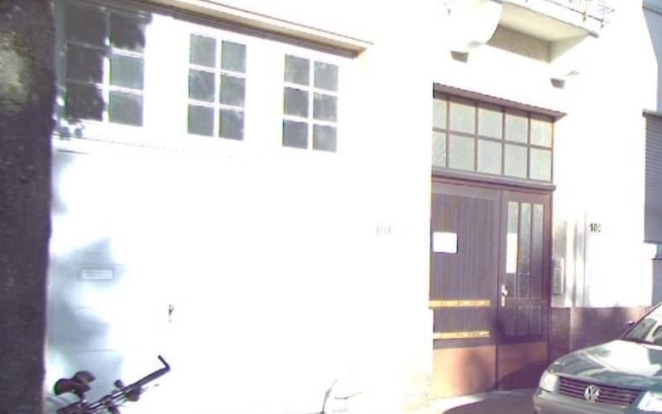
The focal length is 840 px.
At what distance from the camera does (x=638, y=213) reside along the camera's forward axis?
11.0 meters

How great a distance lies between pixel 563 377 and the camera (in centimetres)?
634

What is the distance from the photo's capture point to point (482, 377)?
31.9ft

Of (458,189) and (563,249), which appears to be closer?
(458,189)

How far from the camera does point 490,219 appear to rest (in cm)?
982

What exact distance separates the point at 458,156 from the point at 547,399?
378cm

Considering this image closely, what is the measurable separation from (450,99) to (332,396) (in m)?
3.47

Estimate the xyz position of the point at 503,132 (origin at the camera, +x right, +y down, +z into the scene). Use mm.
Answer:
(2102, -869, 10086)

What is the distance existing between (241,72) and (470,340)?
387 centimetres

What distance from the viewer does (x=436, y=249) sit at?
9315 millimetres

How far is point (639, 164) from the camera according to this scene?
437 inches

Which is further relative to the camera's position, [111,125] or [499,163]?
[499,163]

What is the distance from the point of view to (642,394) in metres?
5.77

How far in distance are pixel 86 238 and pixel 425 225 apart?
3370mm

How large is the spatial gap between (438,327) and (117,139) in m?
3.92

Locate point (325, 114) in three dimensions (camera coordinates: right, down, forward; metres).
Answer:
(-0.03, -0.99, 9.66)

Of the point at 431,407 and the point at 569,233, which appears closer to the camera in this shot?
the point at 431,407

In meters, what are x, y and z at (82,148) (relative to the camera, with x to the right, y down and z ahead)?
(-1.99, -0.44, 7.37)

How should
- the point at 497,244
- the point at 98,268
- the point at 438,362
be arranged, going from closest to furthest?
the point at 98,268 → the point at 438,362 → the point at 497,244

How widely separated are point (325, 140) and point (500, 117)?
2.13 metres

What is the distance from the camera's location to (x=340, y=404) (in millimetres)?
8614

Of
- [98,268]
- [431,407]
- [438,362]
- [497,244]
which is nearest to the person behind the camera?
[98,268]

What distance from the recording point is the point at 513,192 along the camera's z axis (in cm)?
1012
